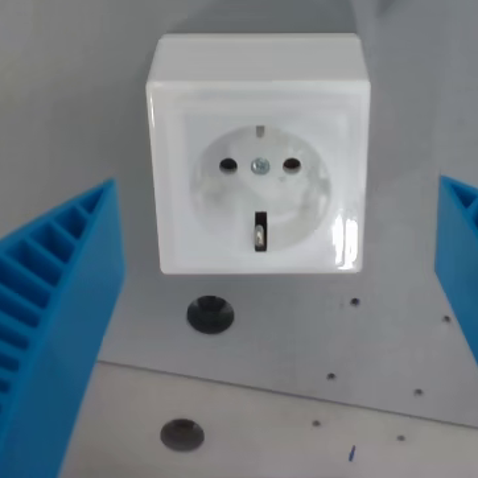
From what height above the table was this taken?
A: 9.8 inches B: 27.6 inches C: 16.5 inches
A: 9.8 inches
